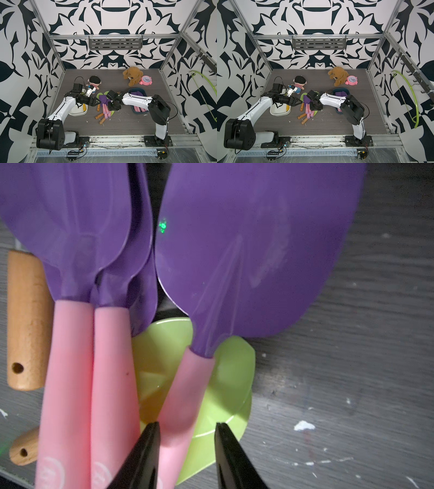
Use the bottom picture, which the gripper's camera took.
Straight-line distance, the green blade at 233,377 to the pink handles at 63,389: 84 millimeters.
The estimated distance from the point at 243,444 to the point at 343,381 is 72 millimeters.
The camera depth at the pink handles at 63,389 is 76 millimeters.
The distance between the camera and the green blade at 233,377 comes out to 102 millimeters.
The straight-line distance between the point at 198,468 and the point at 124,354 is 85 millimeters.
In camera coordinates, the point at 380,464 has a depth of 119 millimeters.
